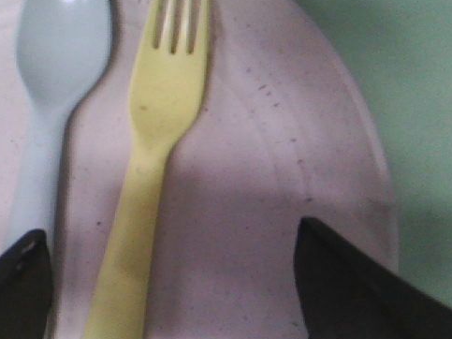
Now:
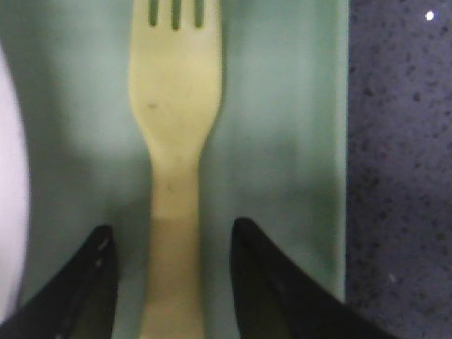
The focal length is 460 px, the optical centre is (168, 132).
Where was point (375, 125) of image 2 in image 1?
out of view
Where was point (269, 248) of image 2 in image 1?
on the gripper
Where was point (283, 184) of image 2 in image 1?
out of view
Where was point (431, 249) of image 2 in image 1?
out of view
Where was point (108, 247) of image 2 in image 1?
on the gripper
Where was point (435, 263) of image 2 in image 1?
out of view
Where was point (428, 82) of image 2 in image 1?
out of view
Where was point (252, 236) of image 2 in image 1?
on the gripper
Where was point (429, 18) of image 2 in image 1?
out of view
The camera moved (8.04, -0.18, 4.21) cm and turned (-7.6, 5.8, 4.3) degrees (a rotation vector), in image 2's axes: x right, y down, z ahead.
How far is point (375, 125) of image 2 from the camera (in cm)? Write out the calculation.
In image 1: out of view, so can't triangulate
Depth ~ 13.4 cm
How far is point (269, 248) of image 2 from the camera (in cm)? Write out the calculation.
In image 1: it moves with the camera, so can't triangulate
Depth ~ 9.7 cm
